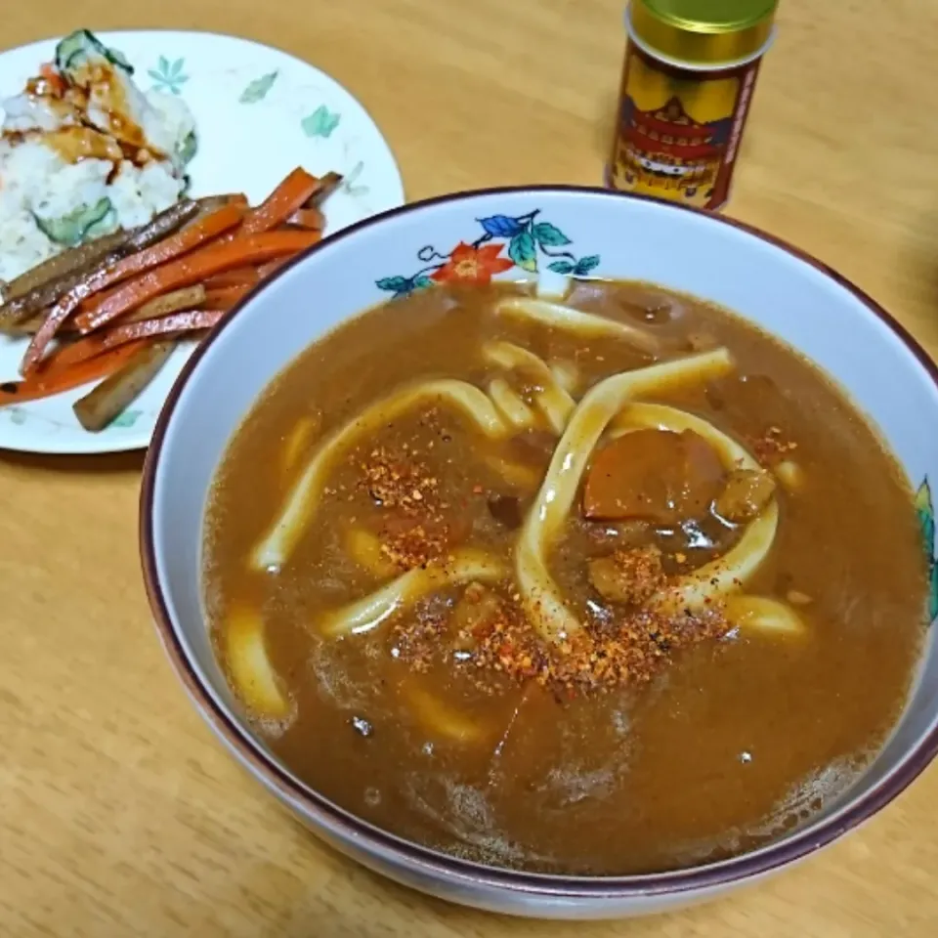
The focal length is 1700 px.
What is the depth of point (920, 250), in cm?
48.1
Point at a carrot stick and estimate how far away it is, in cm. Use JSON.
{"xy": [195, 272], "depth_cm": 48.1}
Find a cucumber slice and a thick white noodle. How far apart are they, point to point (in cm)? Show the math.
Cucumber slice: at (86, 52), depth ≈ 50.7 cm
Thick white noodle: at (574, 468), depth ≈ 39.4 cm
Offset across the image ≈ 18.6 cm
Depth offset = 50.7 − 39.4 = 11.3 cm
Straight-line distance = √(offset across the image² + depth offset²) = √(18.6² + 11.3²) = 21.8 cm
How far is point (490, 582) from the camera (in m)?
0.380
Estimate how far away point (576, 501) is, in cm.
39.1
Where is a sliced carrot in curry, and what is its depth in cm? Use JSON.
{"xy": [653, 477], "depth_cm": 39.4}
